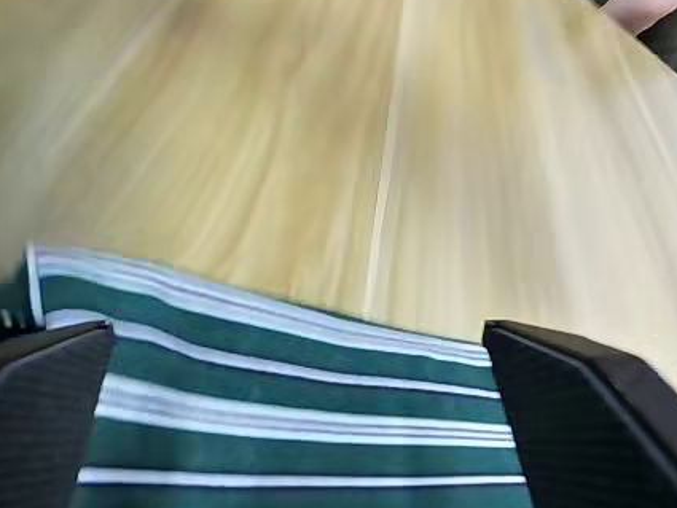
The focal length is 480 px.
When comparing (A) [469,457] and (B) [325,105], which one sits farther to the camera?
(B) [325,105]

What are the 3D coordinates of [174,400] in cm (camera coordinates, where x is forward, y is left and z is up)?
(15.2, 5.4, -4.8)

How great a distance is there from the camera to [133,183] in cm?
19.0

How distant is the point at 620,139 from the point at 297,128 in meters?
0.417

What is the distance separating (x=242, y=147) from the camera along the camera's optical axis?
0.768ft

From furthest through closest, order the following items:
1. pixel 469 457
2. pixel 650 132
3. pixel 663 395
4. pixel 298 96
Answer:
pixel 650 132 > pixel 298 96 > pixel 469 457 > pixel 663 395

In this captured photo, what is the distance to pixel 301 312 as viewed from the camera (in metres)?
0.199

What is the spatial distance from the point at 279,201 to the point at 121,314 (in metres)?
0.097

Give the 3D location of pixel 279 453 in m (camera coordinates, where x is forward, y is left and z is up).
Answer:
(0.162, 0.020, -0.069)

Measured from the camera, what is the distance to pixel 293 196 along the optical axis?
0.235 m

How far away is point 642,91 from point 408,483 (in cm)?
70.7

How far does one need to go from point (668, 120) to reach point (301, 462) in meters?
0.723

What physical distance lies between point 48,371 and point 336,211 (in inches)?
7.27

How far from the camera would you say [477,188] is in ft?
1.086

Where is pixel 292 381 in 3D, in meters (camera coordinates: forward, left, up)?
(0.179, 0.018, -0.048)

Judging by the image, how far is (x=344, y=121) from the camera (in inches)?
11.46

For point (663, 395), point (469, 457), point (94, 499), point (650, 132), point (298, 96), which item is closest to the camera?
point (663, 395)

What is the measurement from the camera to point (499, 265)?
297mm

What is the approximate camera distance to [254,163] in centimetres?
23.3

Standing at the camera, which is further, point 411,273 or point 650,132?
point 650,132

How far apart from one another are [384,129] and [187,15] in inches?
5.09

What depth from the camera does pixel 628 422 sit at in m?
0.062

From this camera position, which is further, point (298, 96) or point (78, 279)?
point (298, 96)
